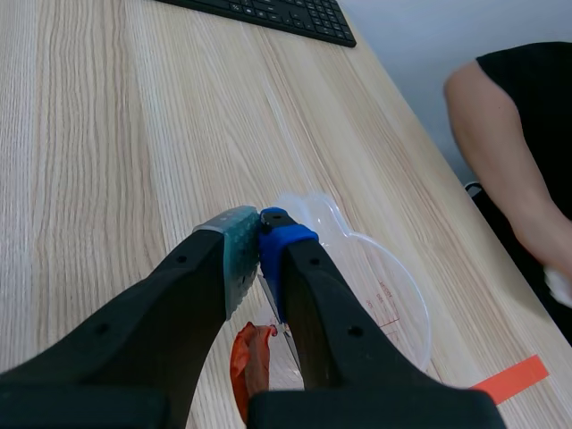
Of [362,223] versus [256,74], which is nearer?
[362,223]

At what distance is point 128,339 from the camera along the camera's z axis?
2.44 inches

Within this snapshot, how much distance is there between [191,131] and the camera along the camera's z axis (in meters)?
0.326

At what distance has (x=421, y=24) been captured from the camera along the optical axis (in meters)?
0.626

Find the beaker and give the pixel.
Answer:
[381,287]

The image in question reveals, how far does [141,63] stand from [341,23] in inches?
14.51

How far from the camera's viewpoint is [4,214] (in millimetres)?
221

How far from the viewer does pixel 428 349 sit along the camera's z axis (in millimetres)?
306

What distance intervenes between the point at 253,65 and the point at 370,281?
291 mm

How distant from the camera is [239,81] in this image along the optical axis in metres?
0.398

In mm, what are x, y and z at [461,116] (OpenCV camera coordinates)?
(221, -125, 452)

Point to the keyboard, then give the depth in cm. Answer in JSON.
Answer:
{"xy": [267, 13], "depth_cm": 49.4}

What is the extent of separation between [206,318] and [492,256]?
425 millimetres

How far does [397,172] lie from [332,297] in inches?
15.14

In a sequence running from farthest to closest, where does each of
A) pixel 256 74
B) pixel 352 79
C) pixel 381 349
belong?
pixel 352 79
pixel 256 74
pixel 381 349

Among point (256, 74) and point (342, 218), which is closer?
point (342, 218)

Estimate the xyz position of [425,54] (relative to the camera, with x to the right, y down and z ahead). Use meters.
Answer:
(0.253, -0.299, 0.654)

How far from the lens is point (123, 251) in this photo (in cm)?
24.0

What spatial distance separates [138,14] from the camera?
389 mm
